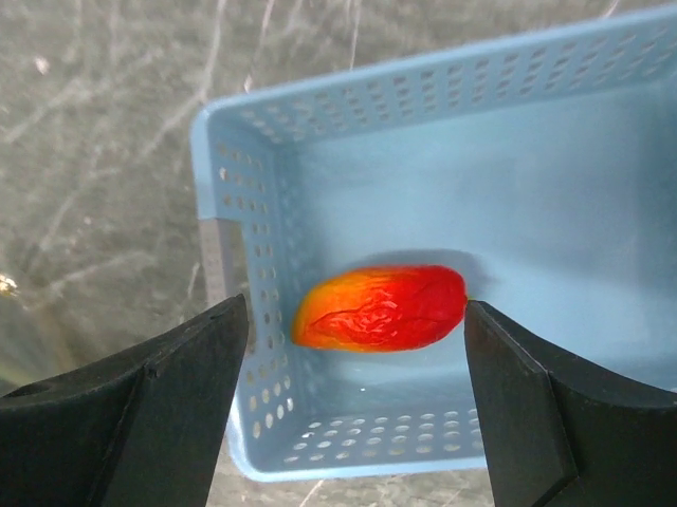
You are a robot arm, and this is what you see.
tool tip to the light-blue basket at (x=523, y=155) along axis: 165 mm
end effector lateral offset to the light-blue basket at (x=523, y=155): 105 mm to the right
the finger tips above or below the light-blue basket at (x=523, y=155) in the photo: below
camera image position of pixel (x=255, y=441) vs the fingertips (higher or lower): lower
